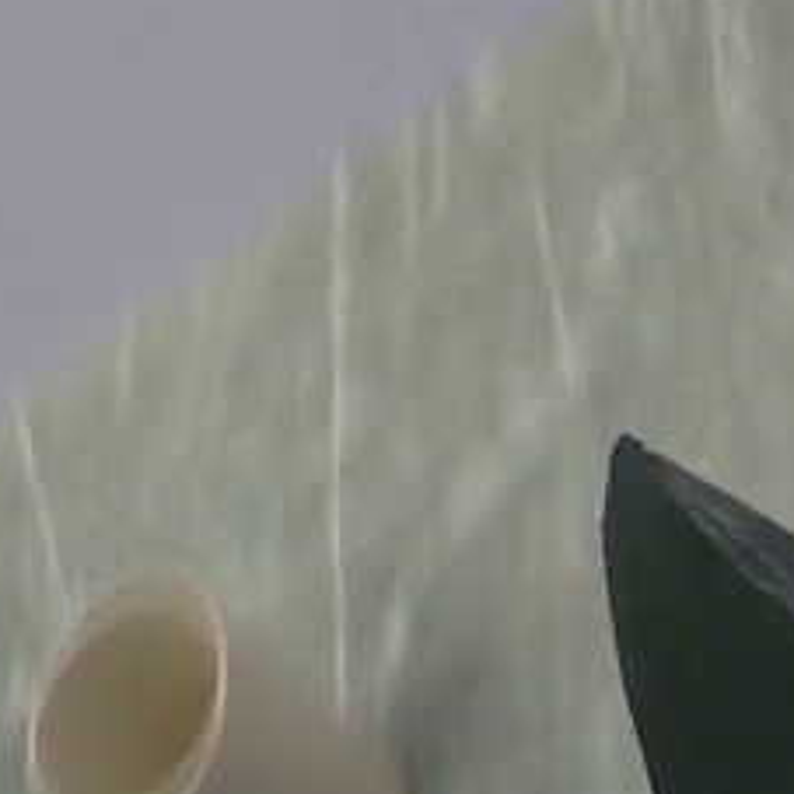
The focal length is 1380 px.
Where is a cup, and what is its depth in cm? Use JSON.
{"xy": [169, 725], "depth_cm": 48.8}
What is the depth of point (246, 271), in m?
0.695
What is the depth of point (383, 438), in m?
0.587
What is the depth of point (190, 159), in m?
0.739
